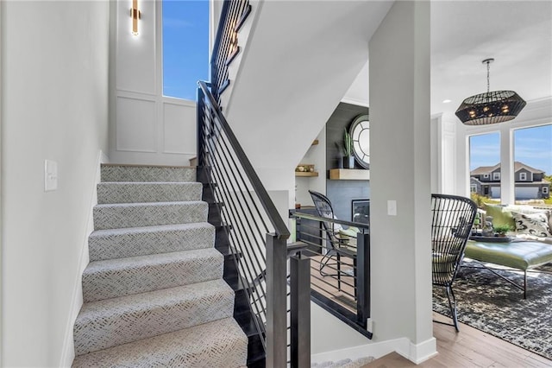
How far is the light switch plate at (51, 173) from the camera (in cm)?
106.6
